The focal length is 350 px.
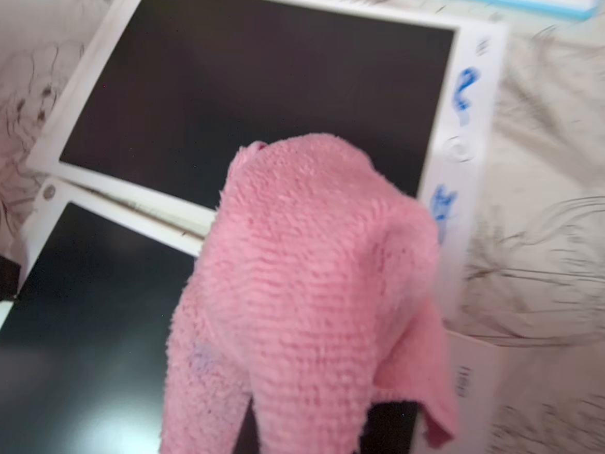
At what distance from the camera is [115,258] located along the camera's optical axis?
192 millimetres

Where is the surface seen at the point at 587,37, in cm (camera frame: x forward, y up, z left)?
(19.5, 10.0, -15.9)

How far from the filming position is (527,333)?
0.549 feet

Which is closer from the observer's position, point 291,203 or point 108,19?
point 291,203

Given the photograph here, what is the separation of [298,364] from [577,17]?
0.802 feet

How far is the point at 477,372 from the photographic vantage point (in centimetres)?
16.6

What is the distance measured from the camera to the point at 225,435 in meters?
0.099

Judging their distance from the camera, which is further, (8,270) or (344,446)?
(8,270)

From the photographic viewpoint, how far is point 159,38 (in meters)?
0.223

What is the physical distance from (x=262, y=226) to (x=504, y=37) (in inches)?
7.82

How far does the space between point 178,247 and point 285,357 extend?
0.134m

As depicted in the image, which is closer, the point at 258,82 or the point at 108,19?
the point at 258,82

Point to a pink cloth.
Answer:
(307, 271)

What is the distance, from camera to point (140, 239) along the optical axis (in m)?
0.194

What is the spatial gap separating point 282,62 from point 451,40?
0.333 ft

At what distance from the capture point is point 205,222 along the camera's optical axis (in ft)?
0.630

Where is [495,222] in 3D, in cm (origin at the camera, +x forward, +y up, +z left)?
(17.8, 0.3, -9.5)

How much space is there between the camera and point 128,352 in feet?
0.594
